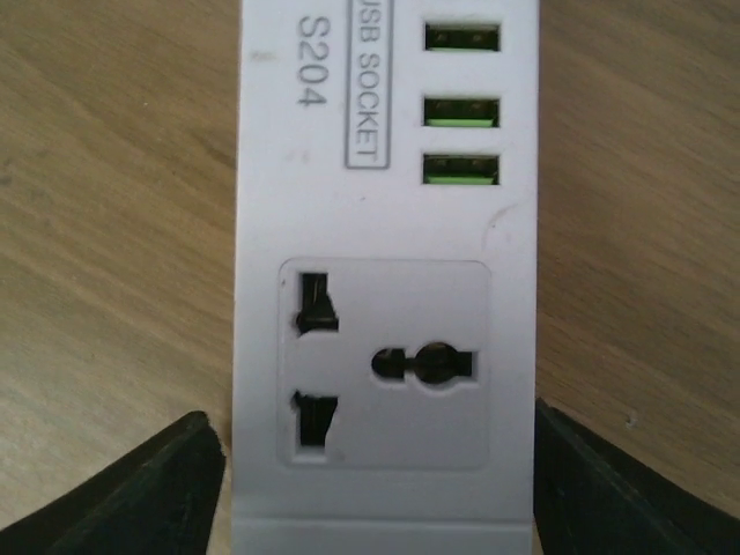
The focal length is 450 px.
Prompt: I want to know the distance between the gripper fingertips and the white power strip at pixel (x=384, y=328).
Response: 3.4 cm

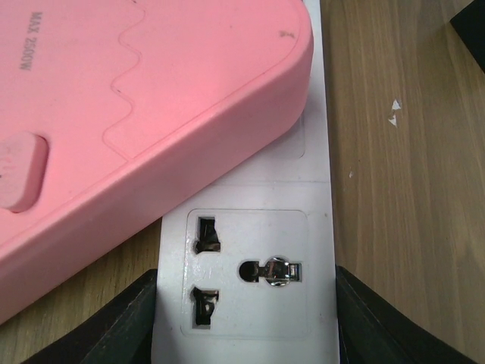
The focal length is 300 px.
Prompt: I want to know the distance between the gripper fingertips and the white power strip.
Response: 1.7 cm

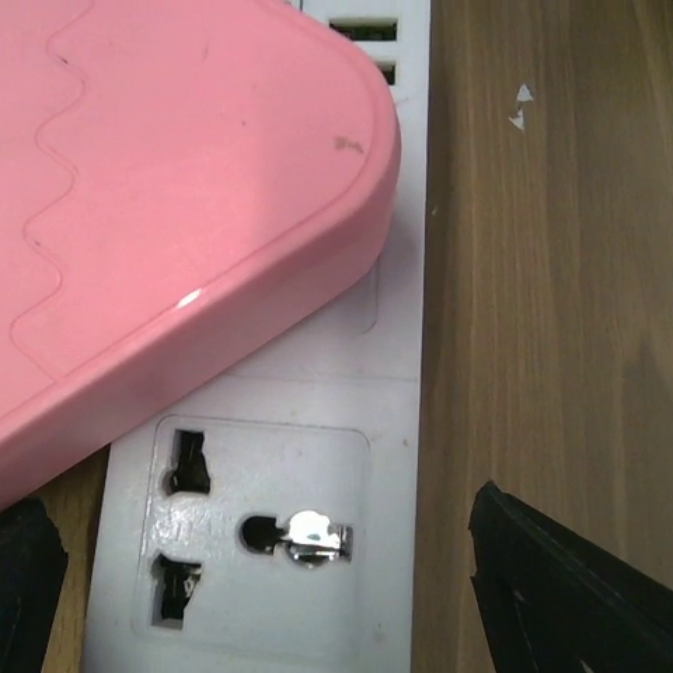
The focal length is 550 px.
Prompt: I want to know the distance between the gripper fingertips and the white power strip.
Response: 1.3 cm

